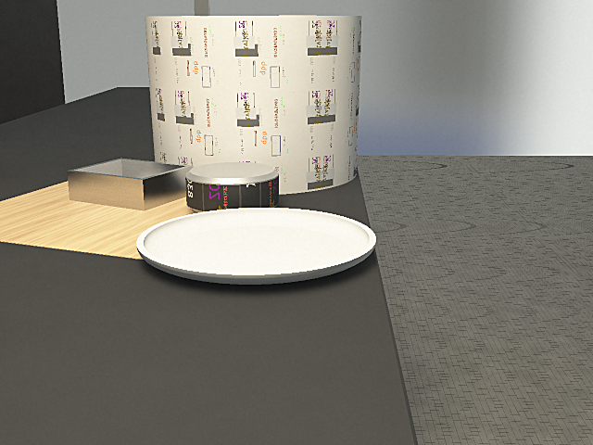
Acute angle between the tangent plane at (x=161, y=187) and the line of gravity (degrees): 0°
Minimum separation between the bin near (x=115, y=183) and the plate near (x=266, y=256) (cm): 8.7 cm
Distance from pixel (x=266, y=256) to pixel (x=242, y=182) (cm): 12.8 cm
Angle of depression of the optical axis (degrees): 15°
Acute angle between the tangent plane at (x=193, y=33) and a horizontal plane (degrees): 90°
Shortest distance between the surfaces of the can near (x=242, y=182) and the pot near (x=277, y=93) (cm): 0.5 cm
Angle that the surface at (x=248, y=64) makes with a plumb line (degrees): 1°
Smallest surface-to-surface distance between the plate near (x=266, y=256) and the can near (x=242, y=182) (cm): 2.2 cm
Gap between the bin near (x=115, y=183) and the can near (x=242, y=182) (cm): 2.1 cm
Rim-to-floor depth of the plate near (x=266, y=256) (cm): 1.1 cm
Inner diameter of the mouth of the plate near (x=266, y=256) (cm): 16.3 cm
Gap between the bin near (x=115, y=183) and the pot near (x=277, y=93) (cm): 0.8 cm
